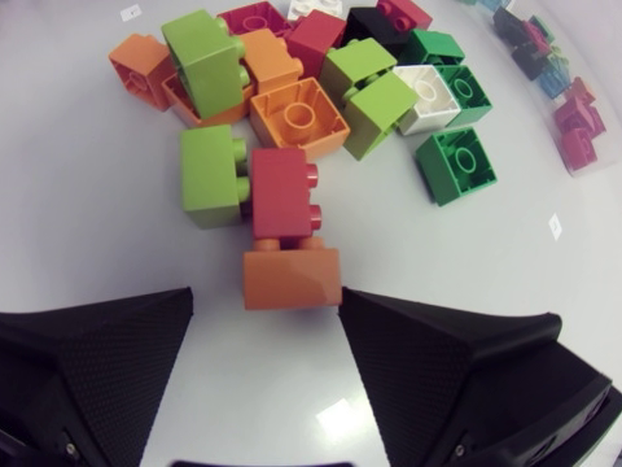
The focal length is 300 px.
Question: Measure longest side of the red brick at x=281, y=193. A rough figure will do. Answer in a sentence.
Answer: I'd guess 3 centimeters.

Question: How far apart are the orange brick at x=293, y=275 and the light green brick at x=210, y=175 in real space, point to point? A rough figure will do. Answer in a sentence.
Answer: That's roughly 4 centimeters.

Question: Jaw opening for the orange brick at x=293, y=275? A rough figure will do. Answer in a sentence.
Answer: That'd be about 2 centimeters.

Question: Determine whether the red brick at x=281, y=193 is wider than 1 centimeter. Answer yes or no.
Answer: yes

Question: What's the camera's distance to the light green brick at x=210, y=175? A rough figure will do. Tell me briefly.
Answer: Roughly 10 centimeters.

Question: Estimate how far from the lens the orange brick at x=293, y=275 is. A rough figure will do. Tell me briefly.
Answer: Looks like 9 centimeters.

